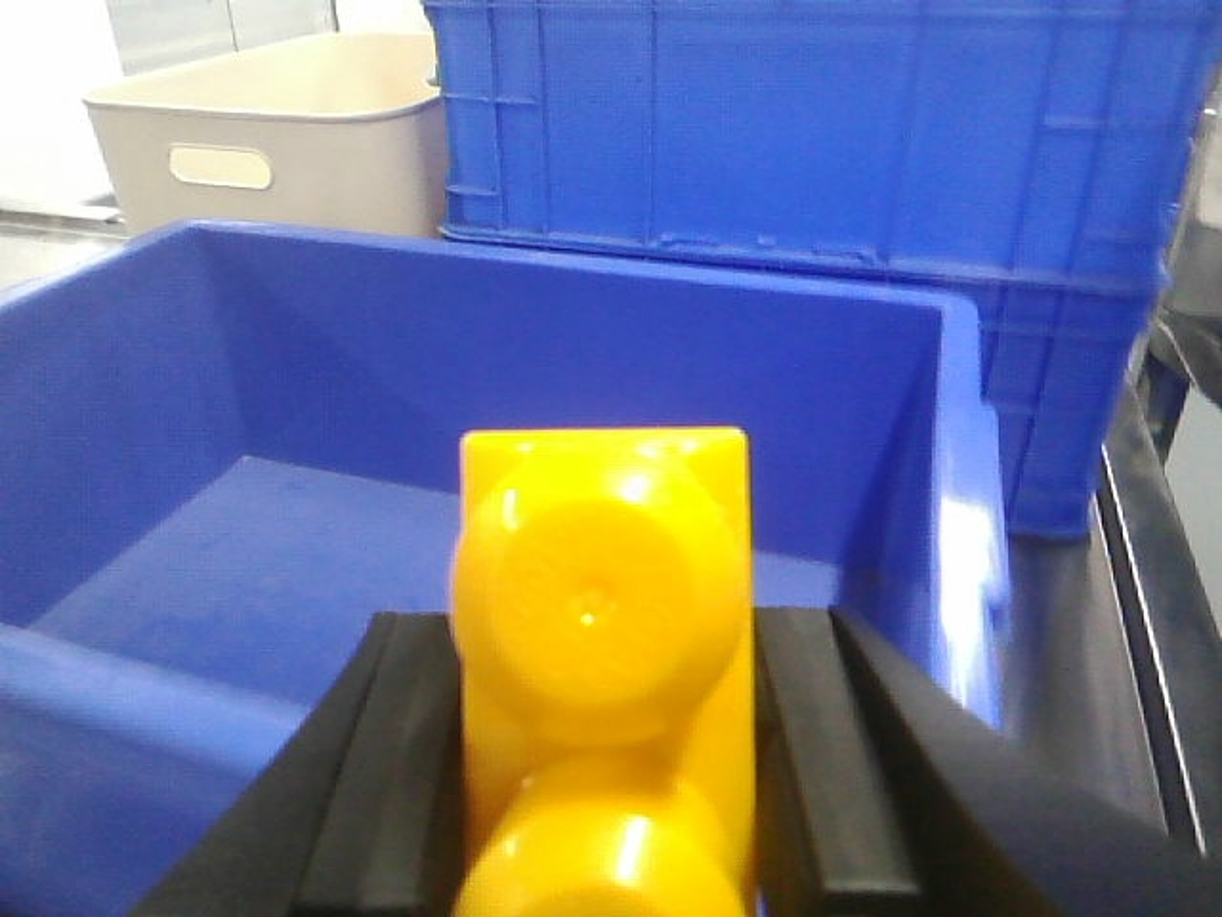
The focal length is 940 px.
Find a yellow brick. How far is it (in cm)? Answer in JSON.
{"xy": [602, 652], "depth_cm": 8.0}
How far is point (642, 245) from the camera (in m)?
0.572
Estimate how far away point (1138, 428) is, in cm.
68.0
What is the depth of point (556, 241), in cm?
58.7
